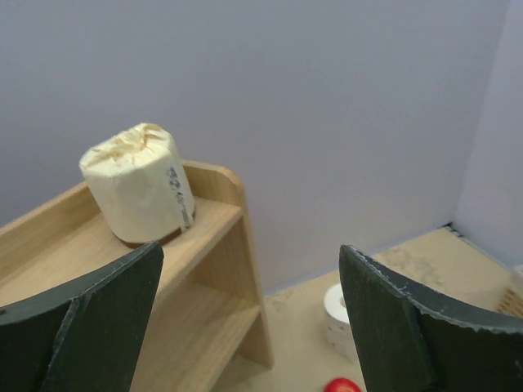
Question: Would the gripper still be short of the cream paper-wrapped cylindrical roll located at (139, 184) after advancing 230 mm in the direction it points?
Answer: nope

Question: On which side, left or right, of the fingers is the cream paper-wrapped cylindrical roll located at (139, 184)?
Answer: left

